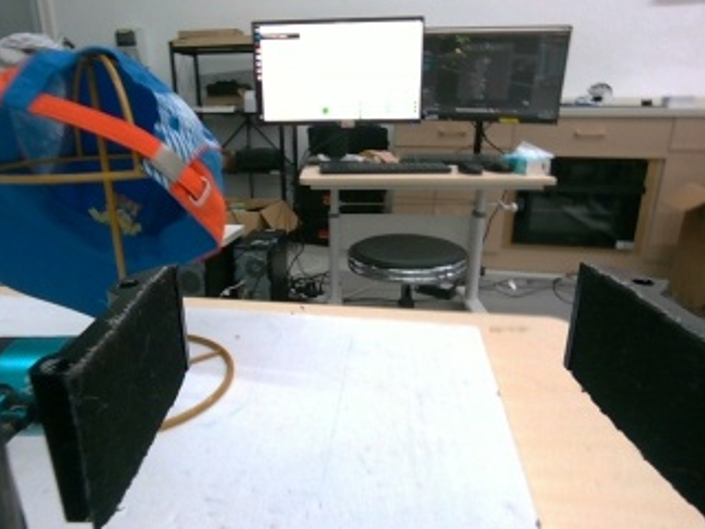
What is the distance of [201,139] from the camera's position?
1.039 feet

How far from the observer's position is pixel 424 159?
70.53 inches

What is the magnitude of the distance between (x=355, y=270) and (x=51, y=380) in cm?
118.1

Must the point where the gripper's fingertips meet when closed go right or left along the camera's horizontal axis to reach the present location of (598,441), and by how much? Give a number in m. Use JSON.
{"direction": "right", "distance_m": 0.177}

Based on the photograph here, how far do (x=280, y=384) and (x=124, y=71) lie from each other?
0.257 m

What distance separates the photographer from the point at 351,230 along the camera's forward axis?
199.1 centimetres

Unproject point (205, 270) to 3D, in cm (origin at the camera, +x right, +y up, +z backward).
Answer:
(-52.0, -1.9, -166.8)

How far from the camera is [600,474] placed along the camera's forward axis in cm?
32.5

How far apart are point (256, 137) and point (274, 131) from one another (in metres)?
0.140

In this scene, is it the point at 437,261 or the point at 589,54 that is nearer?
the point at 437,261

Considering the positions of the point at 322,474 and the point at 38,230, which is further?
the point at 38,230

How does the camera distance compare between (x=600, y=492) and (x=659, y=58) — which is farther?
(x=659, y=58)

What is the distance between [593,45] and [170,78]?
267.2 cm

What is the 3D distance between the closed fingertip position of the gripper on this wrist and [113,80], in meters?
0.265

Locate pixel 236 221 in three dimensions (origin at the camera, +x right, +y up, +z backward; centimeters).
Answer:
(-65.4, 24.2, -266.7)

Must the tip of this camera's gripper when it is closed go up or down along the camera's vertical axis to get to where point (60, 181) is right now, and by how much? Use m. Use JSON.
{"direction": "up", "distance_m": 0.059}

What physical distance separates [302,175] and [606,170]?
170.0 cm

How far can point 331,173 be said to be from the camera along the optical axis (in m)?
1.574

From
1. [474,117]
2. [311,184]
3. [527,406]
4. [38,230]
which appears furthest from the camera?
[474,117]

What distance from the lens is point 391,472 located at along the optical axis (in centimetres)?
30.0

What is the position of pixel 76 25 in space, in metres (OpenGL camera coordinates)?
(-1.986, 1.719, -3.301)

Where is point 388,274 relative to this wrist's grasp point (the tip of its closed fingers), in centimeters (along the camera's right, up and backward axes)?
(8.6, -1.6, -107.9)

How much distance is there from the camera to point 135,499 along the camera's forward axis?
273 mm

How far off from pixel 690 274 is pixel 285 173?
226.6 centimetres

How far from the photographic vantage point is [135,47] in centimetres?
322.2

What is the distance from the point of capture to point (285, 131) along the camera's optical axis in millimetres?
3312

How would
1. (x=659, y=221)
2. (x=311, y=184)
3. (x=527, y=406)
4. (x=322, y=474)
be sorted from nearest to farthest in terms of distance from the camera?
(x=322, y=474), (x=527, y=406), (x=311, y=184), (x=659, y=221)
